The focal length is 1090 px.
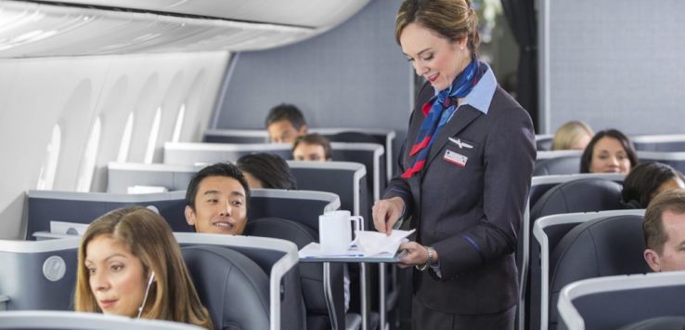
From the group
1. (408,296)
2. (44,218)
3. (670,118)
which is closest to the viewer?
(44,218)

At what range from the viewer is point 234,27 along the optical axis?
19.7 ft

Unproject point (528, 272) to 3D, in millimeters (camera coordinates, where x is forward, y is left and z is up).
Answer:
(4930, -845, -489)

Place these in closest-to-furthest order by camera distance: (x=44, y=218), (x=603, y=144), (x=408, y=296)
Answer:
(x=44, y=218) → (x=603, y=144) → (x=408, y=296)

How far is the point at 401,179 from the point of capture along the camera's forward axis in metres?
3.54

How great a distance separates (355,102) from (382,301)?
3.71m

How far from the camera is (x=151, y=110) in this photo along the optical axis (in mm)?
7637

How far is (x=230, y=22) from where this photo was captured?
18.8ft

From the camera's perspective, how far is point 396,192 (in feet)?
11.3

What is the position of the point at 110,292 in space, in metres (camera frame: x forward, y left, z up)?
(3.04, 0.65, -0.36)

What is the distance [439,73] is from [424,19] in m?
0.17

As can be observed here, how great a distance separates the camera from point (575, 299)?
276cm

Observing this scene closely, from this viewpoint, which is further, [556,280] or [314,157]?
[314,157]

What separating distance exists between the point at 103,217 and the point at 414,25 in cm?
107

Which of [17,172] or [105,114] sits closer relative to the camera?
[17,172]

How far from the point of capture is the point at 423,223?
3.40m

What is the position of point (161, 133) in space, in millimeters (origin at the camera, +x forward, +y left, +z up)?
(8062, 1340, 234)

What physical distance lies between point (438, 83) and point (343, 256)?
0.59 m

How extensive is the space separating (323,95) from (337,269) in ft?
18.4

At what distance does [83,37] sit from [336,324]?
154cm

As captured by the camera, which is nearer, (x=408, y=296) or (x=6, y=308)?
(x=6, y=308)

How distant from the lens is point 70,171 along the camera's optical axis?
6.32 metres

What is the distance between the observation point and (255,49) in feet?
30.9
